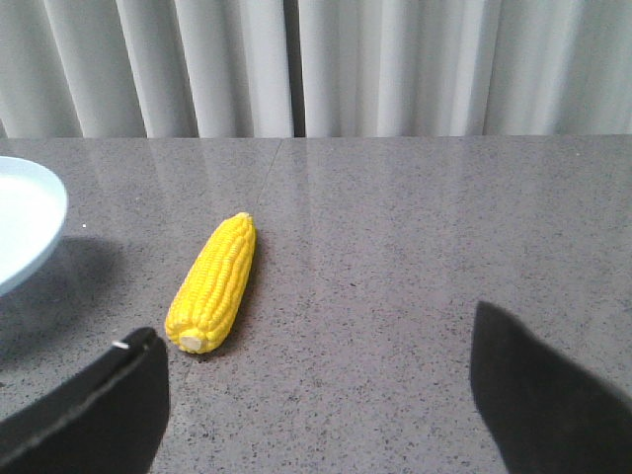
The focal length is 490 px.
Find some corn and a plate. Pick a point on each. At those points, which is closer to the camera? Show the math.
Corn: pixel (202, 311), depth ≈ 36.9 cm
Plate: pixel (34, 197), depth ≈ 44.2 cm
Compare the depths: 36.9 < 44.2
Closer to the camera: corn
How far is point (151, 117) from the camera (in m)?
0.78
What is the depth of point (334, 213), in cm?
56.5
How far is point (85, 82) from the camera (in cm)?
76.0
